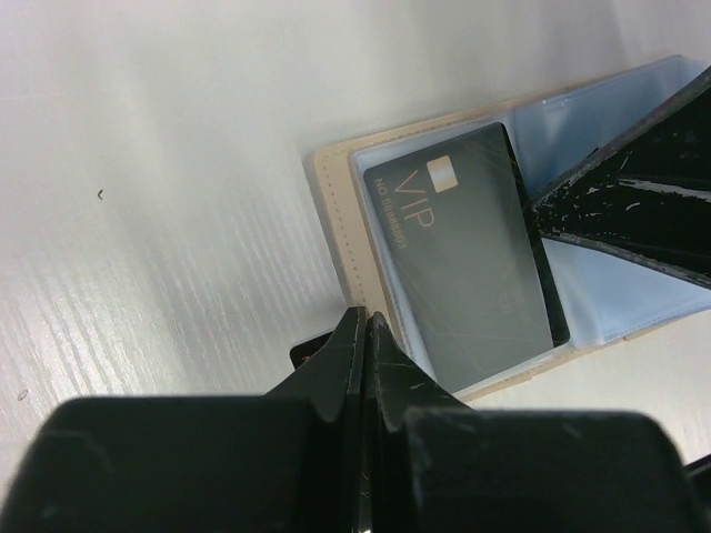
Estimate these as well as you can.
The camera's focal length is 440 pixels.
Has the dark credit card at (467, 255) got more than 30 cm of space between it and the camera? No
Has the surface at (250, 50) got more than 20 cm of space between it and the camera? No
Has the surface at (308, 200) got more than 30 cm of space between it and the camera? No
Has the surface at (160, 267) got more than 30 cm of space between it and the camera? No
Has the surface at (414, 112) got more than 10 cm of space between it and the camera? Yes
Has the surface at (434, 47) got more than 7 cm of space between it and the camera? Yes
